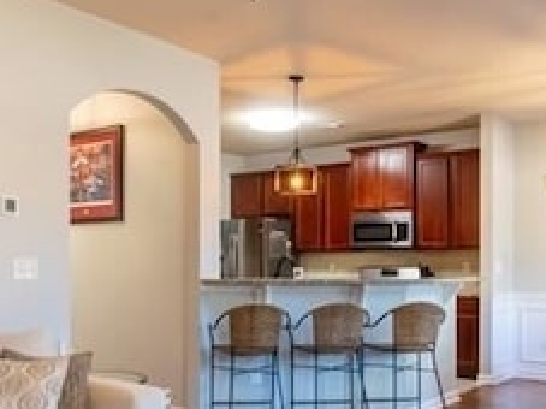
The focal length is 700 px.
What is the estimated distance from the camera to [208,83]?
202 inches

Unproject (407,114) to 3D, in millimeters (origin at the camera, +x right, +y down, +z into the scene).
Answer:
(1248, -835, 7023)

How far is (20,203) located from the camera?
3661 millimetres

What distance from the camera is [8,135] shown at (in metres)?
3.62

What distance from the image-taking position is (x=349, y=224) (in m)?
8.16

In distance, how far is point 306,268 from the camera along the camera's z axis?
874cm

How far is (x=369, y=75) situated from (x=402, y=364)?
2222 mm

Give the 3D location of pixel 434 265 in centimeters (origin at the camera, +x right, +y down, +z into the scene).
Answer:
(175, 71, 799)

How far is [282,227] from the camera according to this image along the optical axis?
8488mm

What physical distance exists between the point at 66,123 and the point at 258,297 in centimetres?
194

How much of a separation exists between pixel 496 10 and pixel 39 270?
2969mm

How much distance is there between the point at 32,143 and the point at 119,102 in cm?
197

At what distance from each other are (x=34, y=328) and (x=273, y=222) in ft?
16.4

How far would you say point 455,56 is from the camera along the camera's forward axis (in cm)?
512

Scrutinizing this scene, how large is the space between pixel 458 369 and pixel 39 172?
5108 millimetres

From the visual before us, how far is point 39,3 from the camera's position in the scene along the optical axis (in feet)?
12.6

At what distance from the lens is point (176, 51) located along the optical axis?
4.81 m

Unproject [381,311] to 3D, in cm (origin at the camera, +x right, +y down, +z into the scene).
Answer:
(80, 84, 541)
